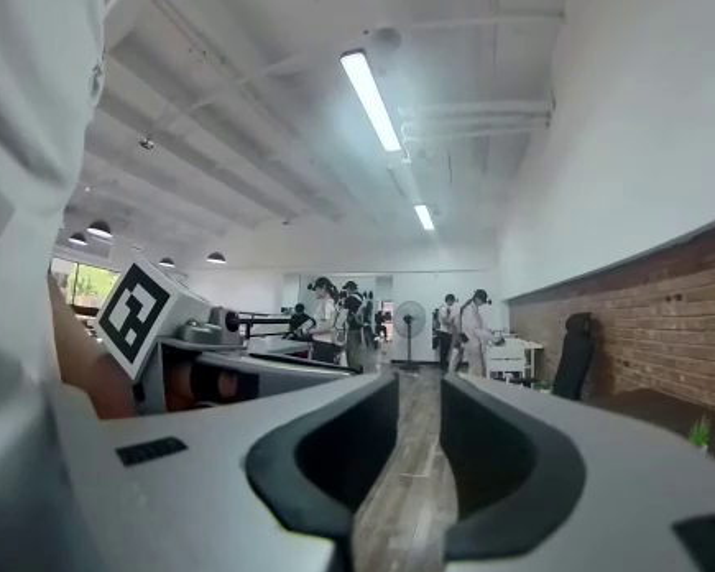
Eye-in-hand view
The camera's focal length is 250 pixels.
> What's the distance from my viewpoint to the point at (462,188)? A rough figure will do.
328 cm.
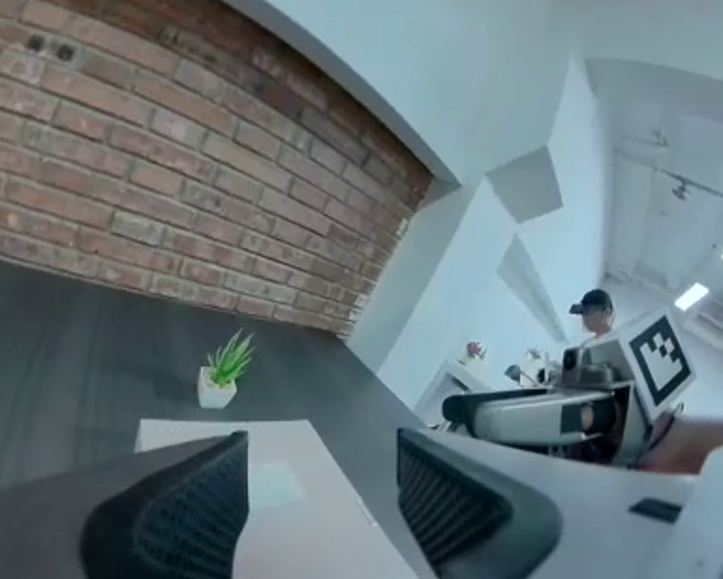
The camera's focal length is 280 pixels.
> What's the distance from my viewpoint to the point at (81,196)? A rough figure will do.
39 cm.
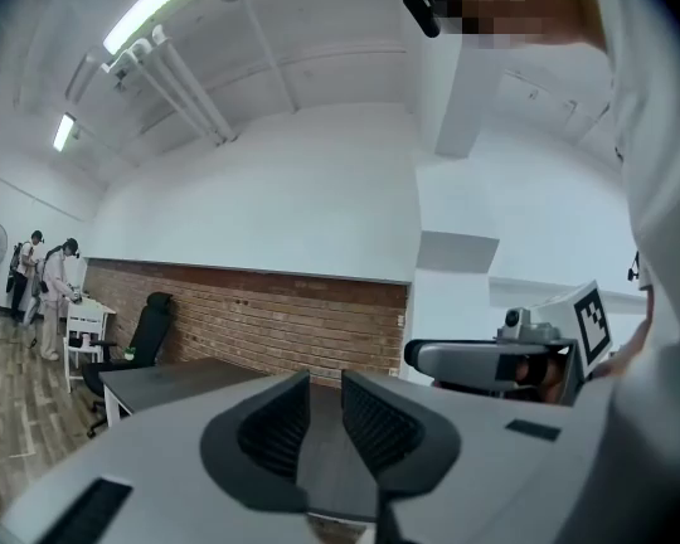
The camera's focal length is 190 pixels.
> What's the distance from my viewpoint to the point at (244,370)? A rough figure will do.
104 cm.
